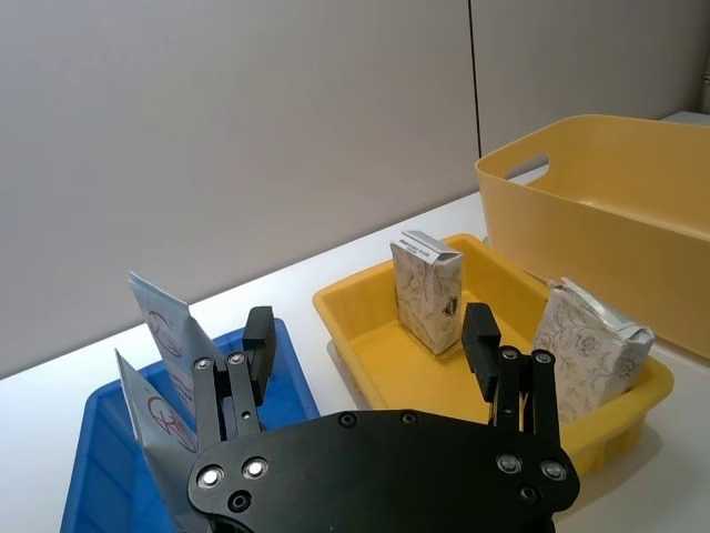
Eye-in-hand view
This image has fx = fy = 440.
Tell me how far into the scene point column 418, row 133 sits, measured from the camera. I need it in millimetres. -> It's roughly 609 mm from the lens.
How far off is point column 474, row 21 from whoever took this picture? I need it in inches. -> Close to 22.0 in.
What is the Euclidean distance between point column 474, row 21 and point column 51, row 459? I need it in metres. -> Roughly 0.678 m.
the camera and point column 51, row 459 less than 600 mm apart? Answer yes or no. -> Yes.
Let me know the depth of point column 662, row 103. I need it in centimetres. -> Approximately 77.3 cm.
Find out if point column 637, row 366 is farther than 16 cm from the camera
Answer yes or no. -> Yes.
